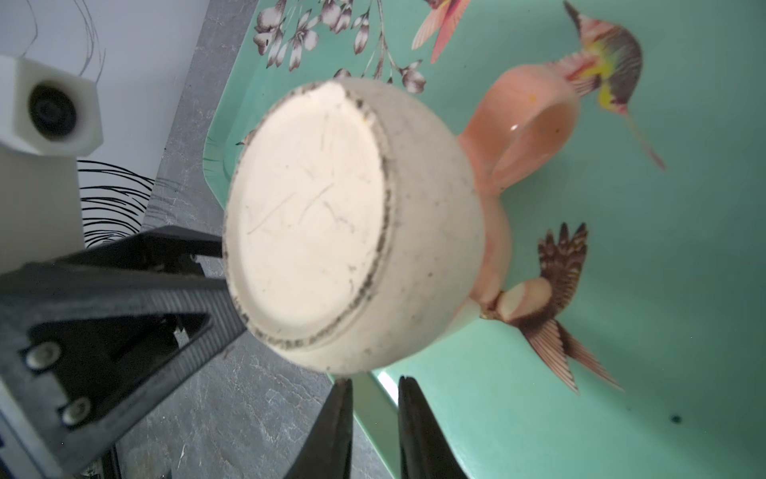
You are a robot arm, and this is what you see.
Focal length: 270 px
Up or down relative to the camera picture to get the arm pointing at the green tray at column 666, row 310? Answer in a sentence.
For the fingers to point right at the green tray, the wrist-cam view says move up.
how much do i slide the jaws over and up or down so they're lined up on the mug at column 368, row 230
In m, please. Answer in a sentence.
Depth aside, aligning with the mug at column 368, row 230 needs a move of 0.002 m to the left and 0.066 m up.
From the fingertips, how far forward (along the gripper axis) is the green tray? In m, please. Answer in a sentence.
Projected onto the approach axis, the distance from the fingertips to the green tray comes to 0.014 m.
How far is the mug at column 368, row 230 from where the picture was taken? In m, please. Answer in a sentence.
From the lens, the mug at column 368, row 230 is about 0.052 m away.
How far to the left or right of where the gripper is pointing is the green tray? In m, please. Answer in a sentence.
The TCP must translate sideways to align with the green tray, by 0.105 m to the right.
